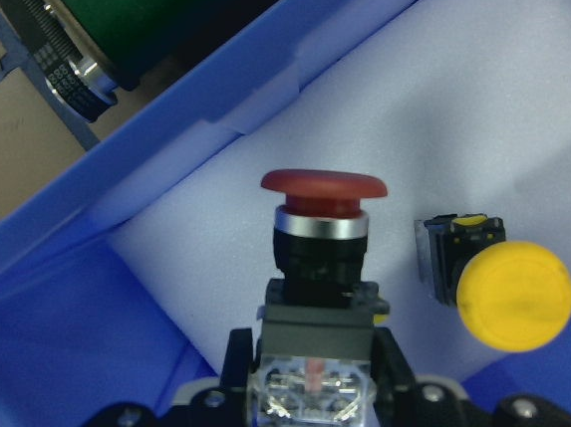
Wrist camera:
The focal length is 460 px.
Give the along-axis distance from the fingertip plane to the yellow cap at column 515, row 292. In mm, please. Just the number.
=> 22
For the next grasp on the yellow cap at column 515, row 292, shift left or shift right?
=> right
